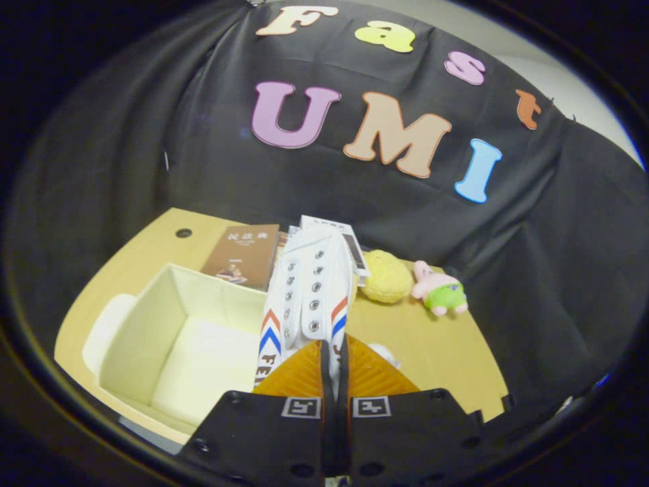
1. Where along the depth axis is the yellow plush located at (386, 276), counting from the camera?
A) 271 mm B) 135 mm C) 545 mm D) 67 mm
C
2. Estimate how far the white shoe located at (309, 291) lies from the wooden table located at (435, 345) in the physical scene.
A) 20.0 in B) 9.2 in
A
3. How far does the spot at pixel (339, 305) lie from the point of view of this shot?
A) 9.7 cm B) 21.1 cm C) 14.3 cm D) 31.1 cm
C
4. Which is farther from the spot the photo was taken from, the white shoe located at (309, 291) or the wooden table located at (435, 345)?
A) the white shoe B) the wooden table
B
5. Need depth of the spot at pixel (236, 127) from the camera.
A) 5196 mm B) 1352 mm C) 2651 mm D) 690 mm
D
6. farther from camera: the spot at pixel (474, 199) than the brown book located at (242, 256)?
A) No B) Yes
B
